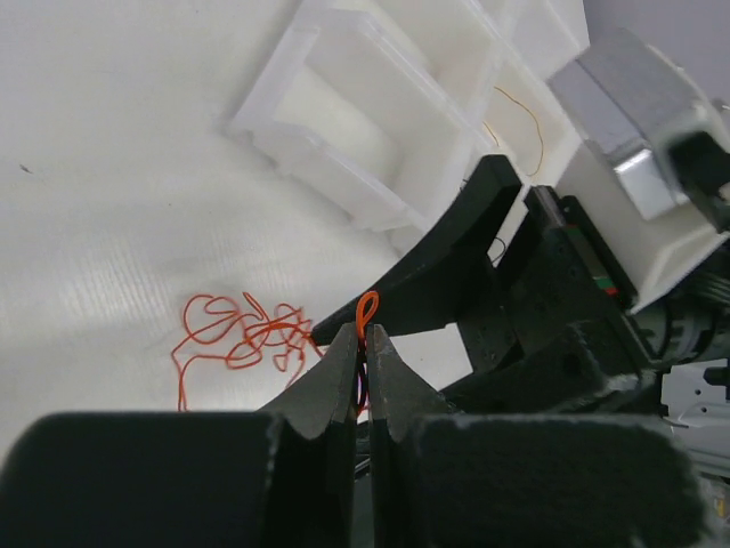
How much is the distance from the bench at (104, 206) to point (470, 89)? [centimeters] 34.3 centimetres
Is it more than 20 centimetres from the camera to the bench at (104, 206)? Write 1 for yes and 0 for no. 1
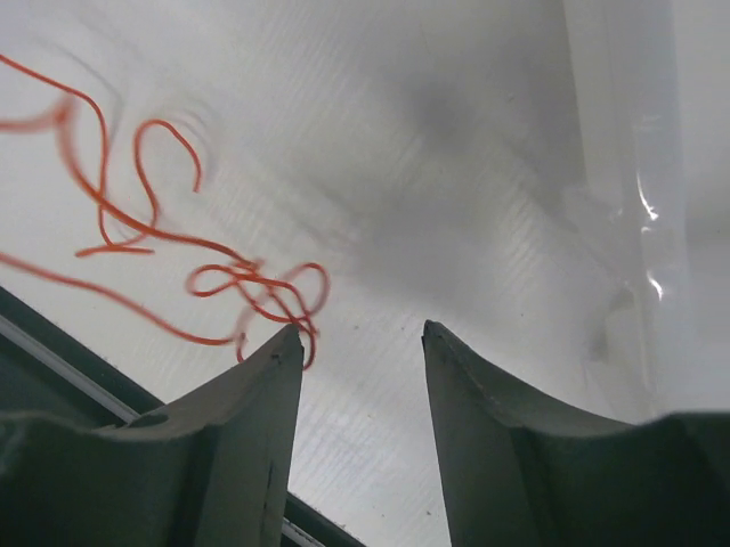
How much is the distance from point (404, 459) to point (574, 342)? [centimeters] 9.5 centimetres
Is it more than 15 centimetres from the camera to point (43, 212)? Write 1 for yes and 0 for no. 1
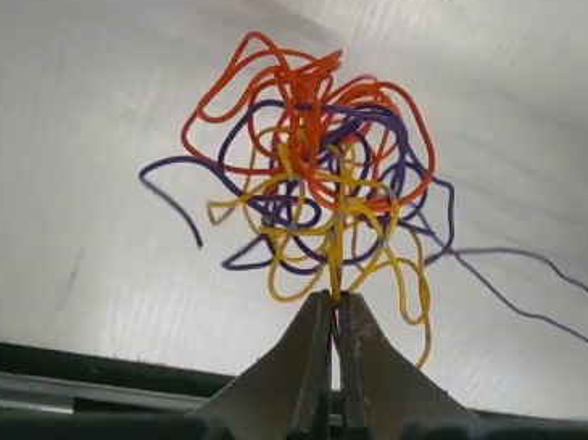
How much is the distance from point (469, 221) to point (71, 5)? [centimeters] 21.0 centimetres
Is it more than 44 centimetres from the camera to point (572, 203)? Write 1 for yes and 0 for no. 0
